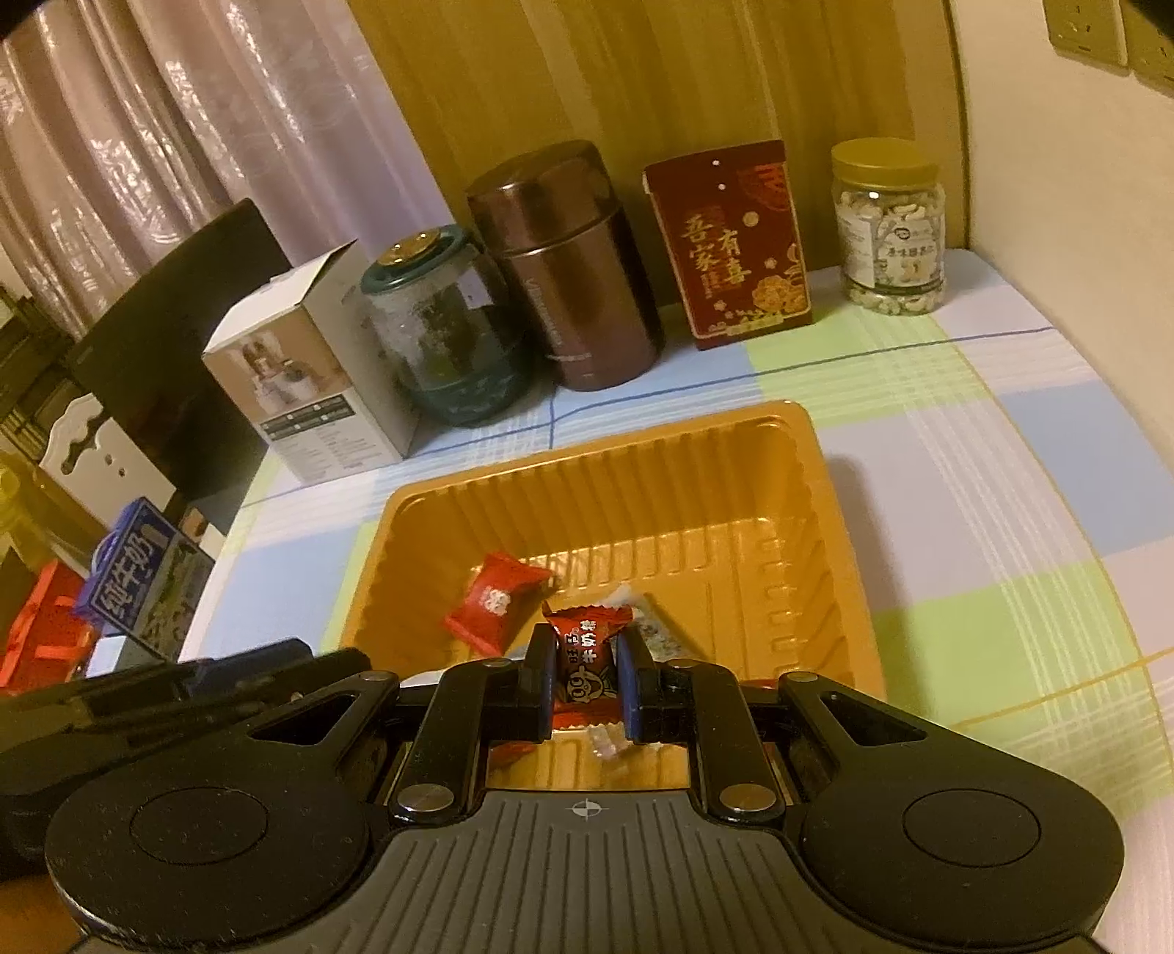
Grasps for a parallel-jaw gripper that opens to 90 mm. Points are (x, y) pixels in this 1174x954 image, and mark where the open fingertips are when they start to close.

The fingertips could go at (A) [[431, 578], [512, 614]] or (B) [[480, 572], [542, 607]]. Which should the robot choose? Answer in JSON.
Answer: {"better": "B", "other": "blocked"}

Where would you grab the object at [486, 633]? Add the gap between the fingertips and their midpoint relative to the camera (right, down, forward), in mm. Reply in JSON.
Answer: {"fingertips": [[464, 574], [549, 619]], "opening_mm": 77, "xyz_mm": [-54, 55, 339]}

